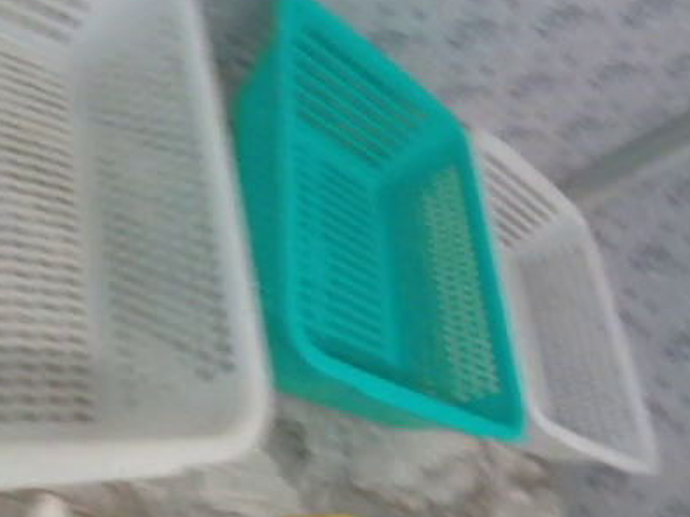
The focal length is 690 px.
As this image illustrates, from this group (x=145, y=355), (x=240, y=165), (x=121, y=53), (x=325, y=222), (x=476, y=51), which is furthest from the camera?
(x=476, y=51)

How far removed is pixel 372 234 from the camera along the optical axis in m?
0.697

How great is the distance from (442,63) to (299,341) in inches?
16.81

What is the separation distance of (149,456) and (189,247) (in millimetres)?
144

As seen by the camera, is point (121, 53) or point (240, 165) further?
point (240, 165)

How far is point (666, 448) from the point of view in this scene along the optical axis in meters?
0.764

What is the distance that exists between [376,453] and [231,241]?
0.858 feet

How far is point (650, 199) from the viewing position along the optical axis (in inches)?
34.08

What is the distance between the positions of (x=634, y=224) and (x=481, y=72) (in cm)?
29.6

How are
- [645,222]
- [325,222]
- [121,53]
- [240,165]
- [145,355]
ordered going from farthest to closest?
1. [645,222]
2. [325,222]
3. [240,165]
4. [121,53]
5. [145,355]

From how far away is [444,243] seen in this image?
2.194 feet

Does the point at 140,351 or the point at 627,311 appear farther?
the point at 627,311

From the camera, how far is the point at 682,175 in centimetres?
84.8

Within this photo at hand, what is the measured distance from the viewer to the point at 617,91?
0.794 metres

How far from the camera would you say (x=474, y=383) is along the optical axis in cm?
58.2

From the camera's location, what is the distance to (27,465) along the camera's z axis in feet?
0.804

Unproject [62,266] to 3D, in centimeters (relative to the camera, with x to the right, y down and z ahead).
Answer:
(-17.3, 0.5, 40.9)

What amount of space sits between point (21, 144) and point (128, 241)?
0.094m

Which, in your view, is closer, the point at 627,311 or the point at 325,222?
the point at 325,222

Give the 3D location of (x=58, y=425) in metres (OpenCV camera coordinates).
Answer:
(-0.158, 0.092, 0.365)

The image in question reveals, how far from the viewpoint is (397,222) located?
71.2cm

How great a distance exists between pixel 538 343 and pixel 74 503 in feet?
2.049

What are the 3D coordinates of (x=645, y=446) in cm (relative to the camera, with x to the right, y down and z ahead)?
(31.5, 19.8, 72.6)
